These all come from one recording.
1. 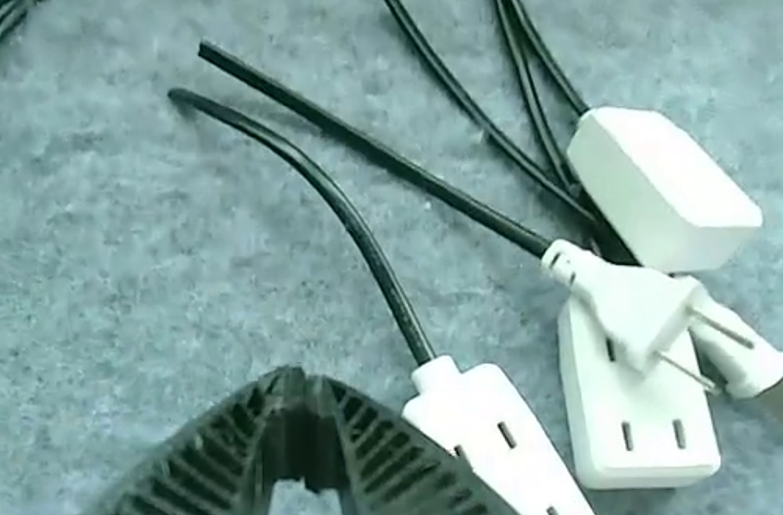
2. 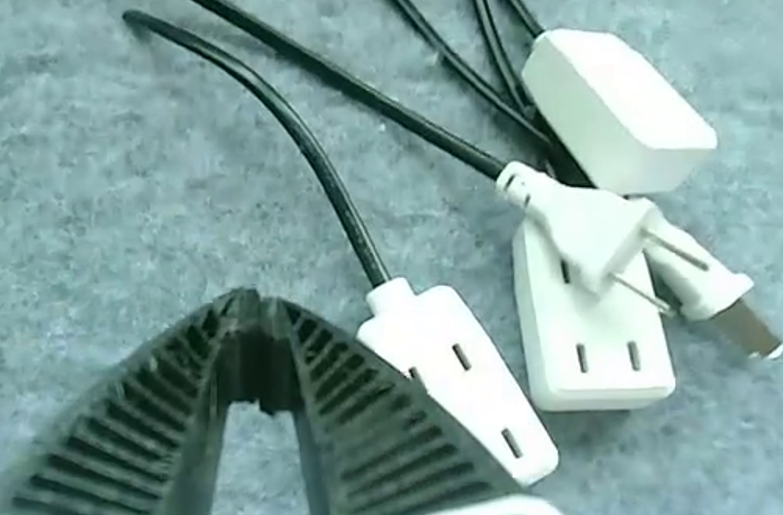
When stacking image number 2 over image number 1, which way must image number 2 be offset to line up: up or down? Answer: Down
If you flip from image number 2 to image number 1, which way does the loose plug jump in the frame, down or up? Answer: Down
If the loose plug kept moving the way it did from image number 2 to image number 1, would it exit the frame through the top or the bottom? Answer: The bottom
